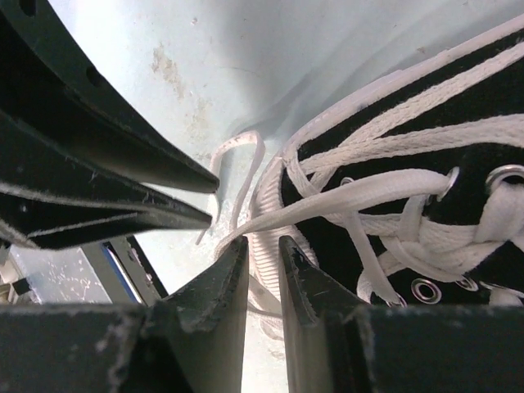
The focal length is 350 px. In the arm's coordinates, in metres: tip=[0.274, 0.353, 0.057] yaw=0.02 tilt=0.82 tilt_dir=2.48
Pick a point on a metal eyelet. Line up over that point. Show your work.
Metal eyelet: at (512, 169)
Where the gripper would land: (322, 202)
Gap right in the image: about 0.081 m
Gap up in the image: about 0.054 m
Image right, in the arm's axes = (cos(yaw), sin(yaw)) = (cos(0.02), sin(0.02)) = (1.000, 0.020)
Image up, in the arm's axes = (-sin(yaw), cos(yaw)) = (-0.020, 1.000)
Move = gap right * image right + gap up * image up = 0.081 * (1.000, 0.020) + 0.054 * (-0.020, 1.000) = (0.080, 0.056) m
Goal = tip + move = (0.274, 0.353) + (0.080, 0.056) = (0.354, 0.409) m
Distance to move = sqrt(0.080^2 + 0.056^2) = 0.098 m
Already lined up (within 0.02 m)? 0.098 >= 0.02, so no
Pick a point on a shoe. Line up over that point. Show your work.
Shoe: at (433, 190)
Where the gripper would land: (322, 202)
Gap right in the image: about 0.067 m
Gap up in the image: about 0.045 m
Image right, in the arm's axes = (cos(yaw), sin(yaw)) = (cos(0.02), sin(0.02)) = (1.000, 0.020)
Image up, in the arm's axes = (-sin(yaw), cos(yaw)) = (-0.020, 1.000)
Move = gap right * image right + gap up * image up = 0.067 * (1.000, 0.020) + 0.045 * (-0.020, 1.000) = (0.066, 0.046) m
Goal = tip + move = (0.274, 0.353) + (0.066, 0.046) = (0.340, 0.399) m
Distance to move = sqrt(0.066^2 + 0.046^2) = 0.080 m
Already lined up (within 0.02 m)? 0.080 >= 0.02, so no
